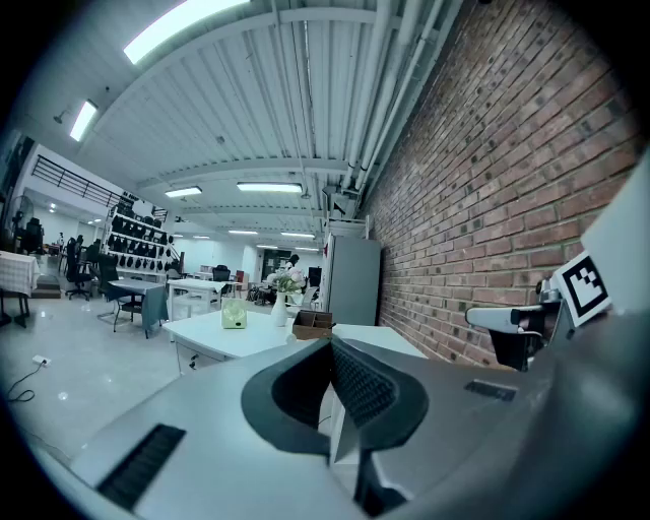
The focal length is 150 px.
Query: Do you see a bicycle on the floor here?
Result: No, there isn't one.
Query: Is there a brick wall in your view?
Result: Yes, on the right.
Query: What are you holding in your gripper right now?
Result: Nothing, it's empty.
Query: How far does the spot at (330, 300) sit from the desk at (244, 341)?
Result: Best guess: 3.2 ft.
